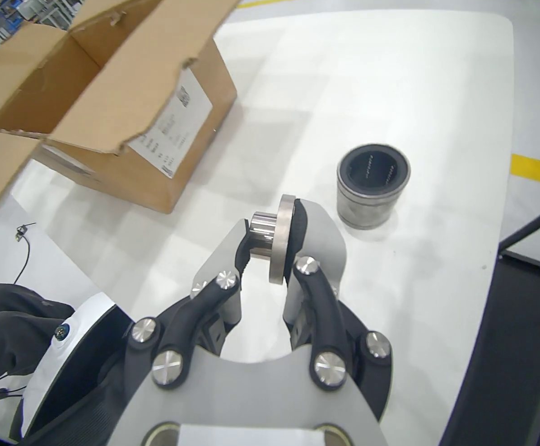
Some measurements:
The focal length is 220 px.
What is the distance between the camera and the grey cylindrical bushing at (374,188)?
Roughly 15.9 centimetres.

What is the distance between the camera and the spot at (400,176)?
Roughly 15.7 centimetres.

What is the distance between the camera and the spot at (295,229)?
Roughly 10.9 centimetres.

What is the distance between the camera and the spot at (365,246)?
Roughly 21.3 centimetres.

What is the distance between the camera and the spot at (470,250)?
Roughly 18.5 centimetres.

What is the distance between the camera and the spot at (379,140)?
Roughly 24.9 centimetres.

